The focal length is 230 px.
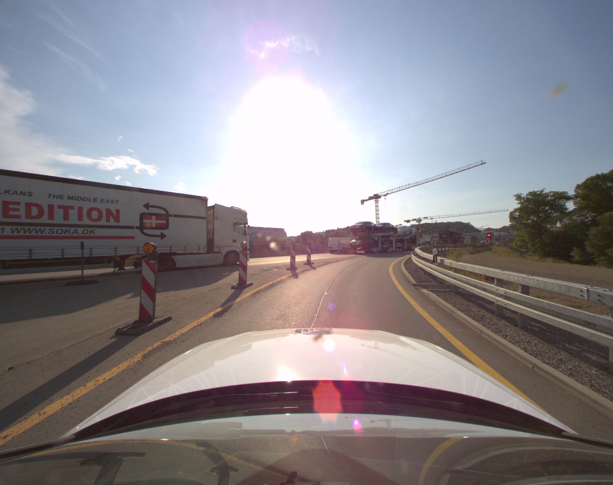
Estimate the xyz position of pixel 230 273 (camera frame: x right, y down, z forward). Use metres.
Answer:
(-3.78, 1.50, 10.75)

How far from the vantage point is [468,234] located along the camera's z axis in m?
75.1

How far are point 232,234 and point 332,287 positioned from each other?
9.01m

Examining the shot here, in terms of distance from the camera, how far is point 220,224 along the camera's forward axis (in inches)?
544

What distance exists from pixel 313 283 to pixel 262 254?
16.1 meters

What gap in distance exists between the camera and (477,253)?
35.2 meters

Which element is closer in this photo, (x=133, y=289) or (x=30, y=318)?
(x=30, y=318)

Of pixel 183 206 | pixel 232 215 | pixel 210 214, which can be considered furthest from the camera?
pixel 232 215

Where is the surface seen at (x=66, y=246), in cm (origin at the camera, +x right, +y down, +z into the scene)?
(-971, 22, 910)

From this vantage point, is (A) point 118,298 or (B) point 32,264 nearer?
(A) point 118,298

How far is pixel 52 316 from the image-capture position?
4.62 meters

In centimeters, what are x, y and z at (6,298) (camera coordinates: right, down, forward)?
(-799, 148, 603)

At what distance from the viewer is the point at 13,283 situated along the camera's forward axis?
8.43m

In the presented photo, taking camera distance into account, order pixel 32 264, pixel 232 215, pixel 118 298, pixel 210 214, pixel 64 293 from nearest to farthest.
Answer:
pixel 118 298
pixel 64 293
pixel 32 264
pixel 210 214
pixel 232 215

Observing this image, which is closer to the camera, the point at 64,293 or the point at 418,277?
the point at 64,293

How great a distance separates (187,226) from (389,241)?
86.0ft

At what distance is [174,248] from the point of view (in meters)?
11.9

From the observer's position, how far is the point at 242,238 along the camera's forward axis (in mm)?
14891

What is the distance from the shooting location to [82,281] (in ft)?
26.2

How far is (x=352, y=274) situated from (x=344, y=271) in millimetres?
822

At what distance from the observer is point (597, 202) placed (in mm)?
74730

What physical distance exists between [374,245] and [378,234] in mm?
1452

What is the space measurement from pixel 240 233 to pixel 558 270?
2098 cm
